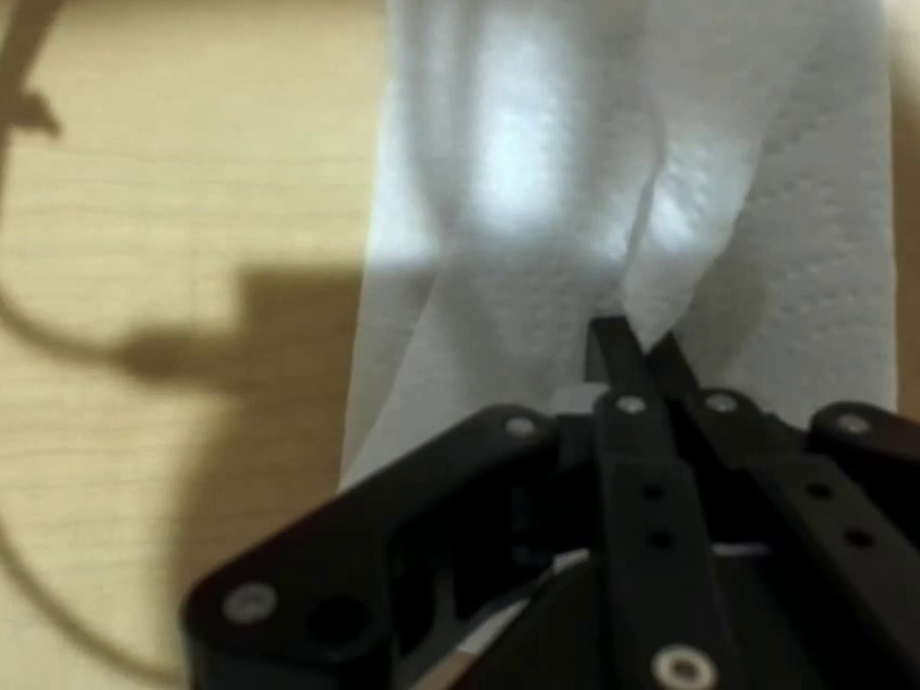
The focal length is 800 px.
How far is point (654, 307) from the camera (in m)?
0.16
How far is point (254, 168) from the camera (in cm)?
17.8
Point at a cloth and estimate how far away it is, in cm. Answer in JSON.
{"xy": [597, 177], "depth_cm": 16.8}
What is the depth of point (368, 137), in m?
0.17
